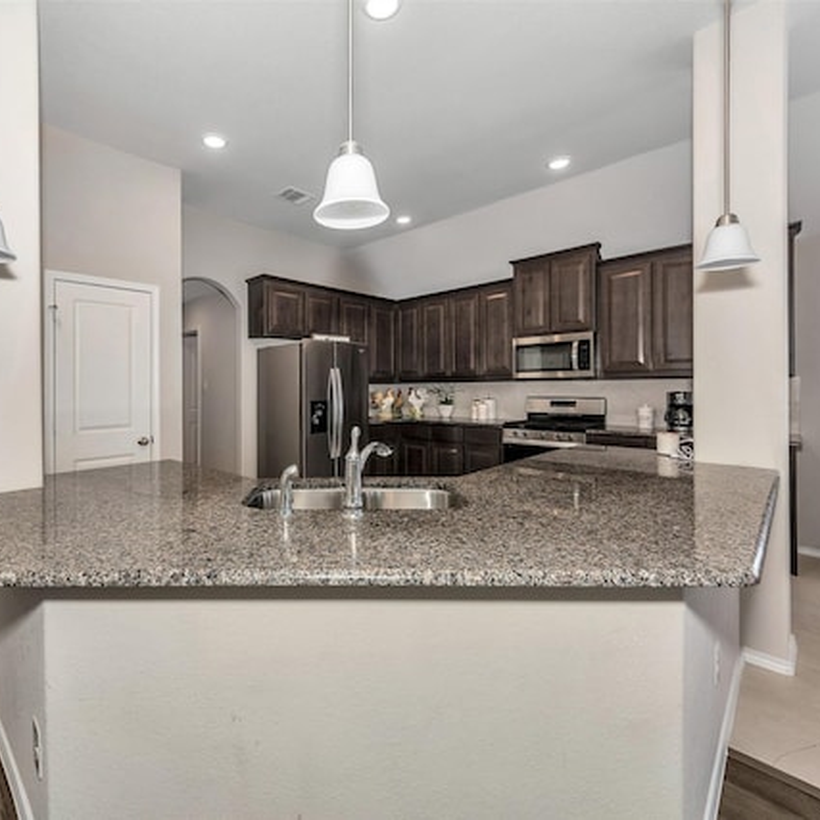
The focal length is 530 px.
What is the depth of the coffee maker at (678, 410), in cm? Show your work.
Edges: (678, 390), (678, 433)
True size ≈ 30.3 cm
Size in the image = 433 - 390 = 43 px
Distance from the camera = focal length * true size / size in the image = 530 * 30.3 / 43 = 373.5 cm
